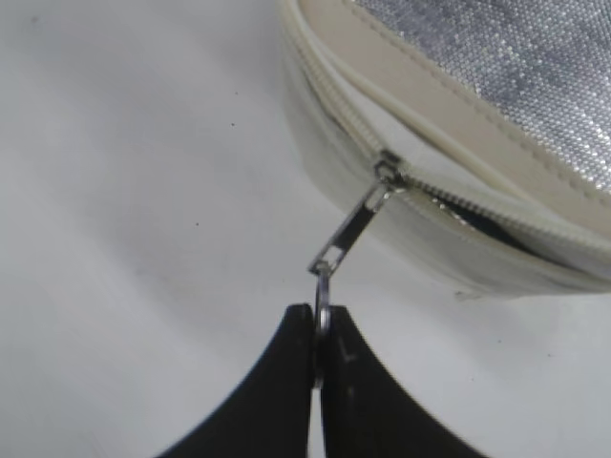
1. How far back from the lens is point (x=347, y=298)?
0.245 m, roughly.
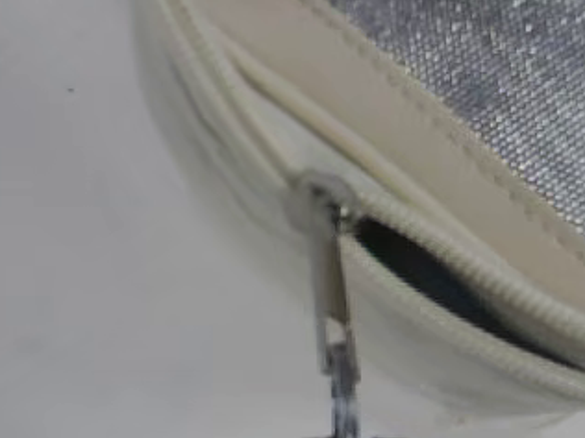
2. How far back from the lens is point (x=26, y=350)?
0.263 m, roughly.
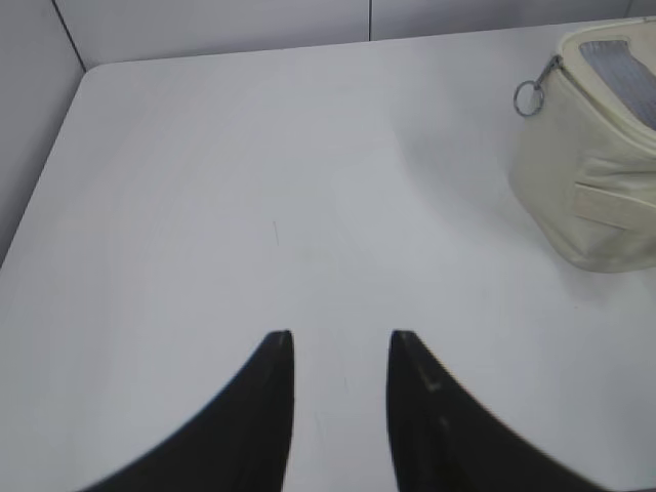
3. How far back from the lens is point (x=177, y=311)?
0.413 m, roughly.
